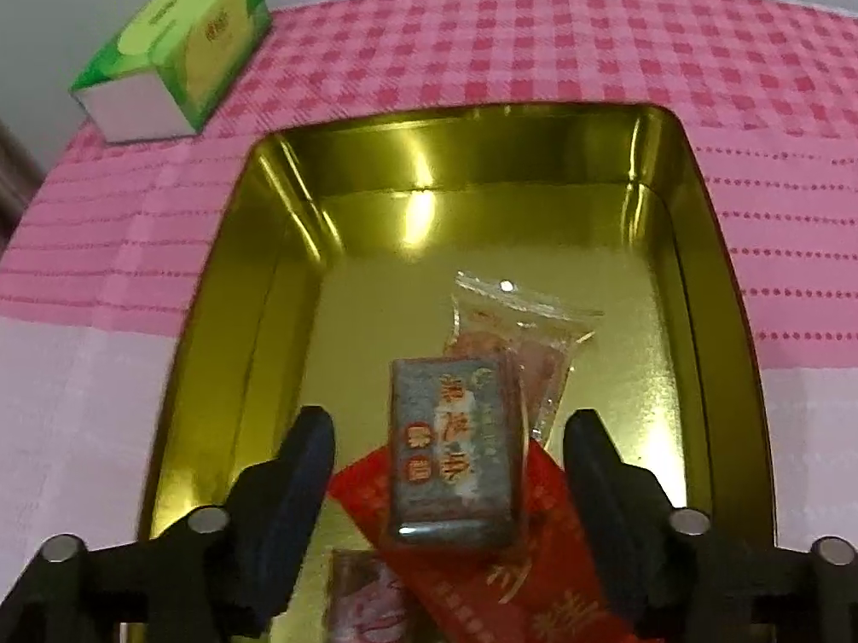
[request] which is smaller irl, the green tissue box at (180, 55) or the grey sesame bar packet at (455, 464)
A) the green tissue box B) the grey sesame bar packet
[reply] B
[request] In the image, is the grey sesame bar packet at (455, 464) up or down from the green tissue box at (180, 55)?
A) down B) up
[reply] A
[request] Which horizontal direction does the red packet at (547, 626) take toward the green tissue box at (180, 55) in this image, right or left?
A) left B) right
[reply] A
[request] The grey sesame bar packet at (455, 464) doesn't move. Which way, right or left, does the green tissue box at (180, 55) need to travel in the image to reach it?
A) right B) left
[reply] A
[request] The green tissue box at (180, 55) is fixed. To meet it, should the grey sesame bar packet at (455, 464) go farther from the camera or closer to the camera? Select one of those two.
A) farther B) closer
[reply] A
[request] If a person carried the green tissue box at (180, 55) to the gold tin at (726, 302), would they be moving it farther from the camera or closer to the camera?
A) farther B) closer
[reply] B
